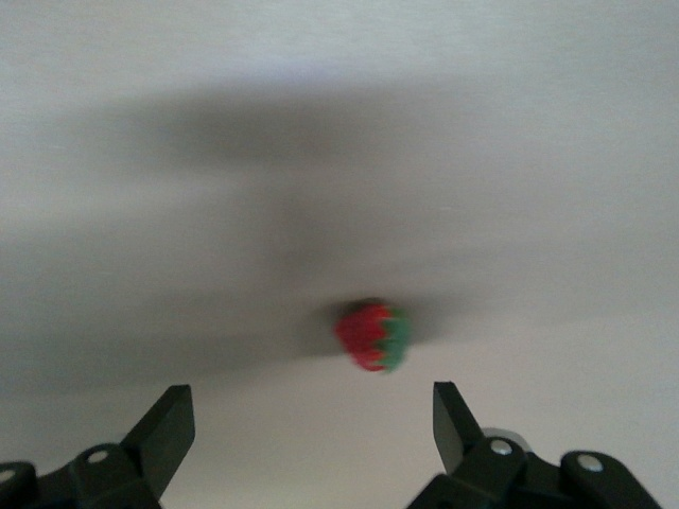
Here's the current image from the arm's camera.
(1) Is the point at [296, 102] nearer than 300 mm to the camera or not?
Solution: yes
(2) What distance is the point at [123, 193] from the camera at, in millimeters? Digits only.
Solution: 176
(3) Give an estimate of the distance between the point at [211, 382] and the point at [102, 194]. Use millimeters. Digits only.
Solution: 107
